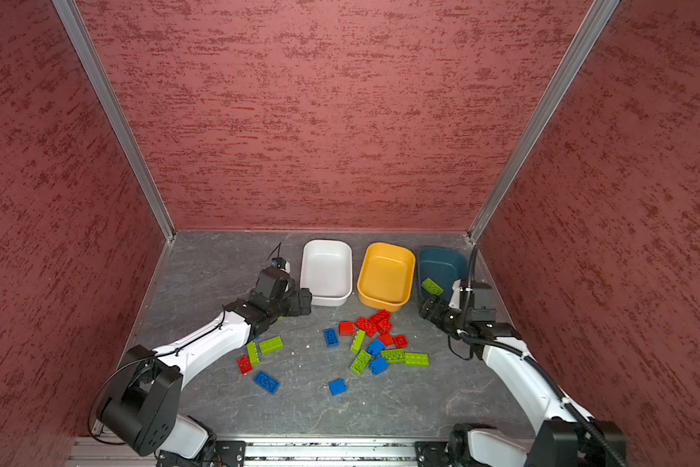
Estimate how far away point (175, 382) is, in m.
0.435
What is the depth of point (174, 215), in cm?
122.5
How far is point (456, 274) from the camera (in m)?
1.119
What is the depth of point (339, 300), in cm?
97.4
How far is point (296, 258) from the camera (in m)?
1.158
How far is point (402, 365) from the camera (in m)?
0.907
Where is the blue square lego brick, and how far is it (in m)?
(337, 386), 0.870 m
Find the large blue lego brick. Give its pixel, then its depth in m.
(267, 383), 0.859 m
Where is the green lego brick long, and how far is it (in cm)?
(267, 347), 92.3 cm
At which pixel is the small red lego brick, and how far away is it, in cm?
(243, 363), 89.1 cm
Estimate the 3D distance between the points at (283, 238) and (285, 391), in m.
0.571
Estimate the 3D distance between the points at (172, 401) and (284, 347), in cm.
50.9
